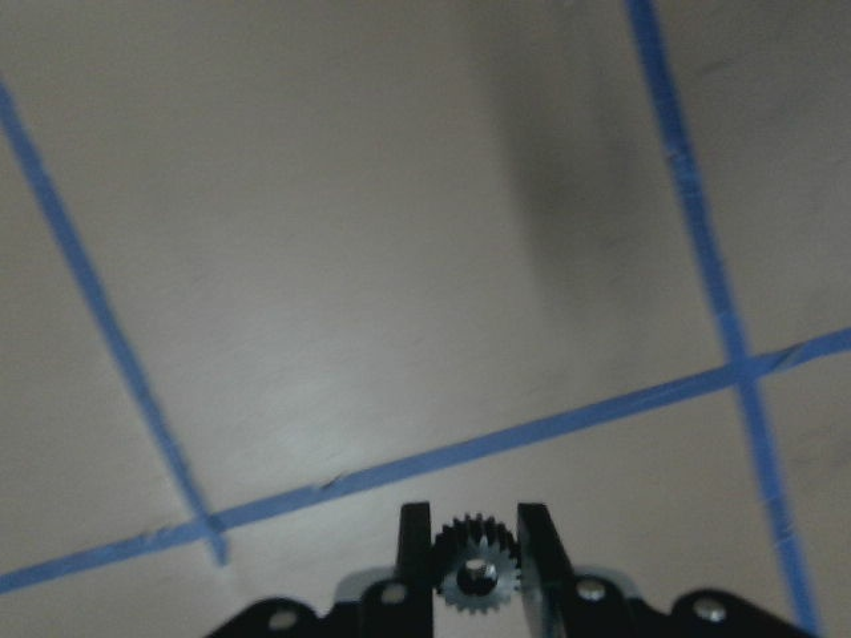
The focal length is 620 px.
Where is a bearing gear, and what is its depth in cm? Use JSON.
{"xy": [476, 552], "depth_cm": 13.8}
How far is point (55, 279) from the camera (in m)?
0.26
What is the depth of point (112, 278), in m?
0.26
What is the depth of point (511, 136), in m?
0.24
